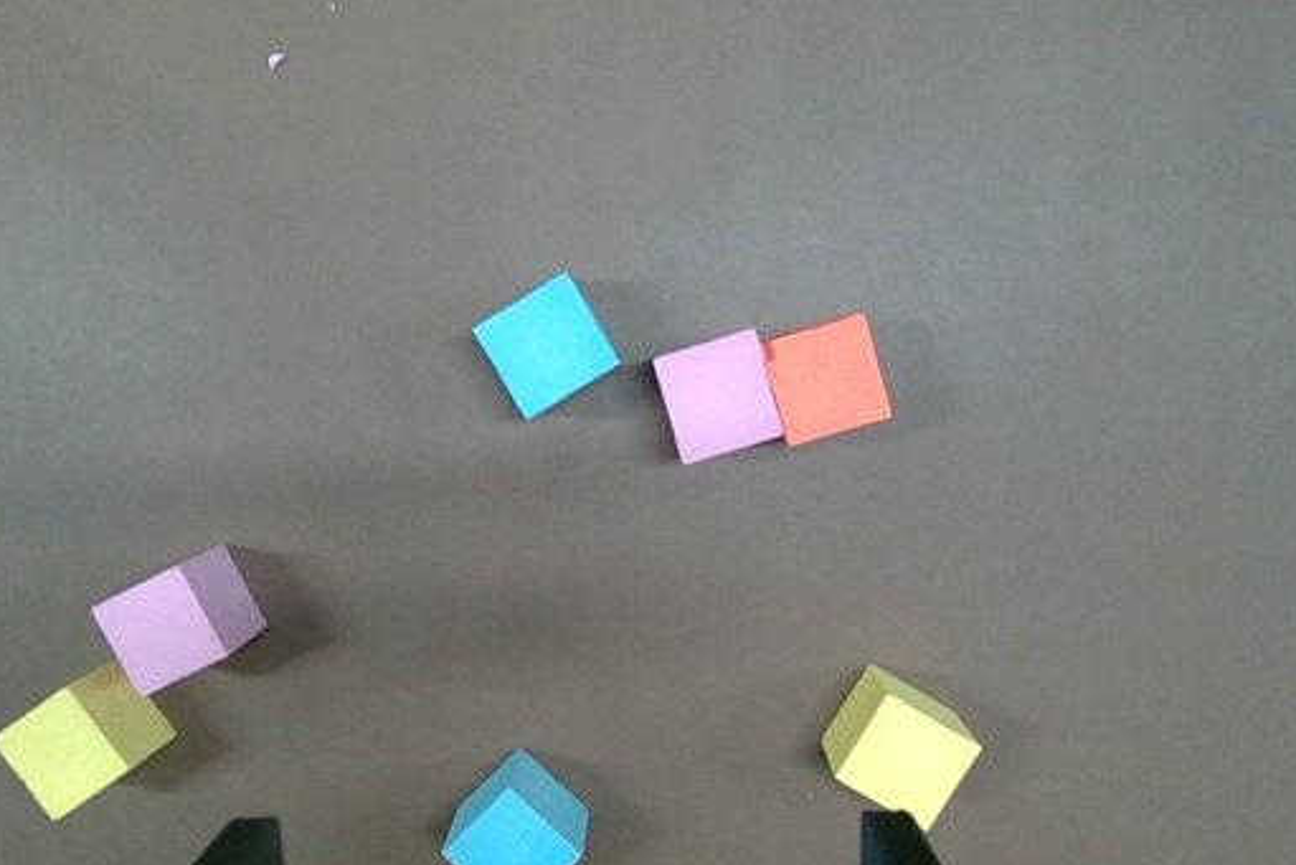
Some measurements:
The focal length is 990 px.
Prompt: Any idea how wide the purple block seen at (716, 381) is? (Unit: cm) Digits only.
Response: 6

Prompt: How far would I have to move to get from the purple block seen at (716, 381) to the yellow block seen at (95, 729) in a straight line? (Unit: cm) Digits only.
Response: 42

